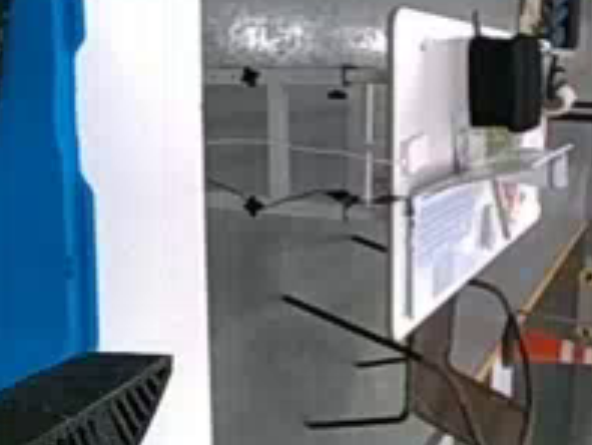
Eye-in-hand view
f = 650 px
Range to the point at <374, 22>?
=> ~248 centimetres
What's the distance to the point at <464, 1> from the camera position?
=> ~329 centimetres
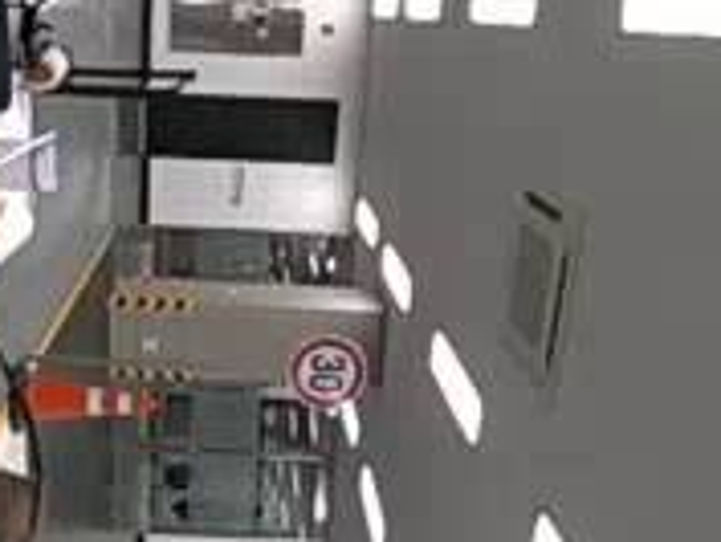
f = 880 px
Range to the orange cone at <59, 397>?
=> ~476 centimetres
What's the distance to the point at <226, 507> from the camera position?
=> ~1062 centimetres
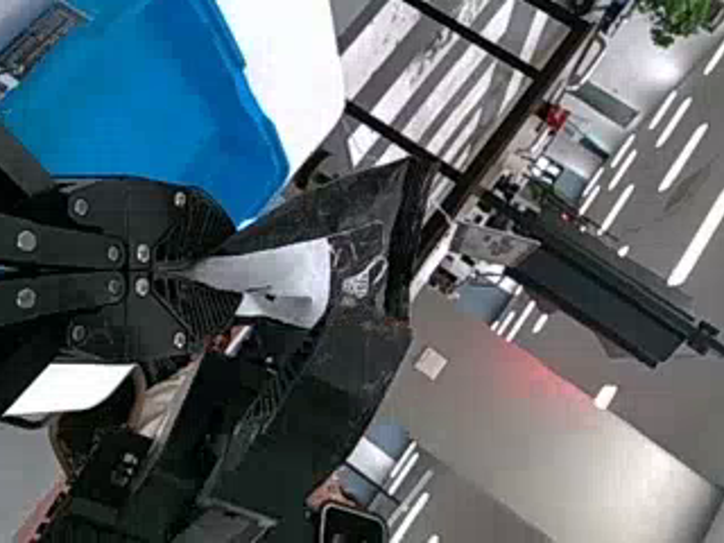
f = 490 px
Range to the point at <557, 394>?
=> ~239 centimetres
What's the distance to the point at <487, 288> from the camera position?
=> ~971 centimetres
